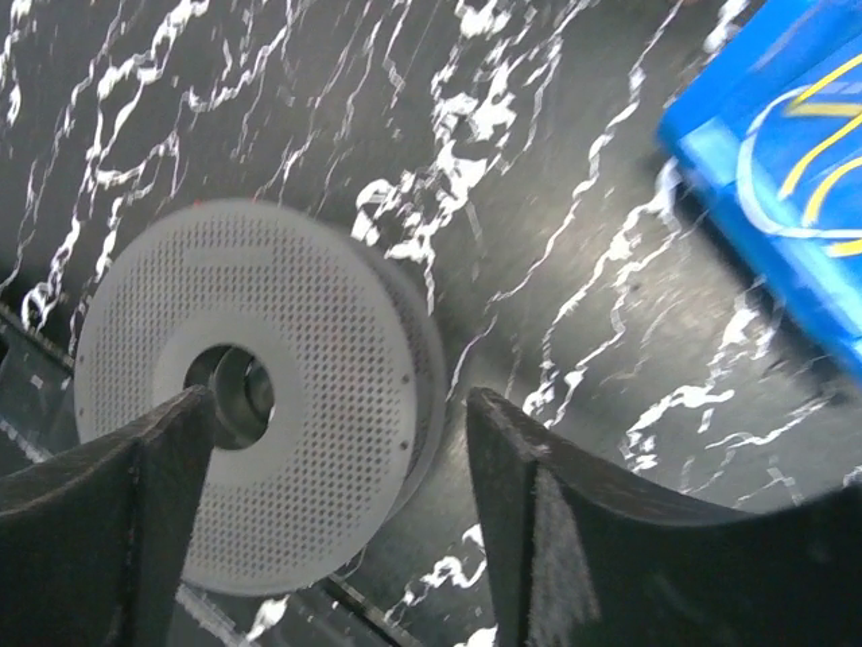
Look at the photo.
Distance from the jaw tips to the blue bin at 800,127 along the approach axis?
It's 15.1 cm.
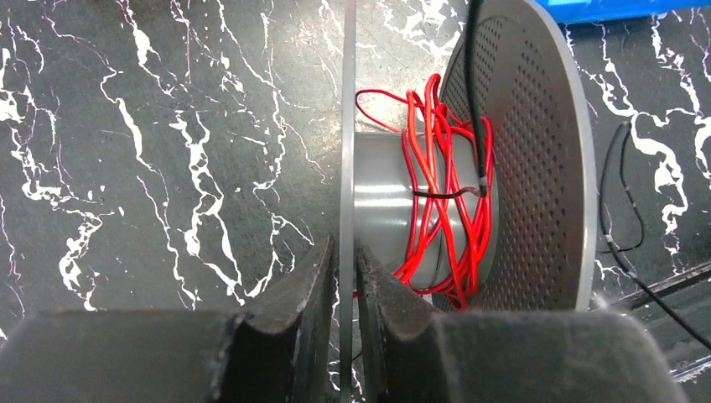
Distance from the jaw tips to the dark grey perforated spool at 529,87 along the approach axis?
It's 2.4 cm.
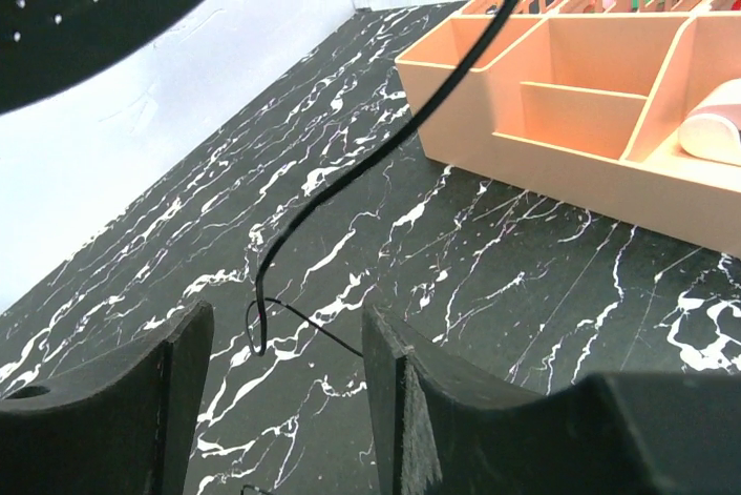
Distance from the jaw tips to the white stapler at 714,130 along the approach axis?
It's 11.0 cm.
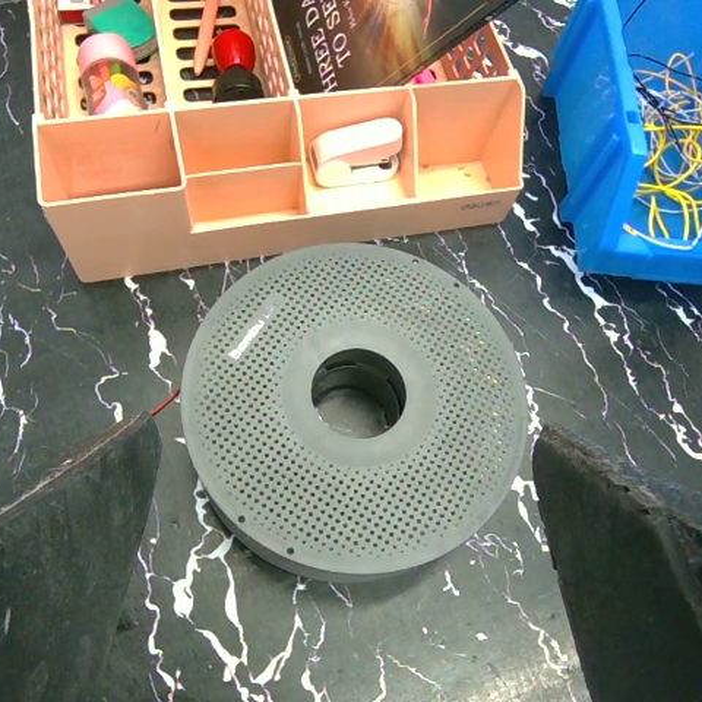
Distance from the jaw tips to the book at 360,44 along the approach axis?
It's 37.1 cm.
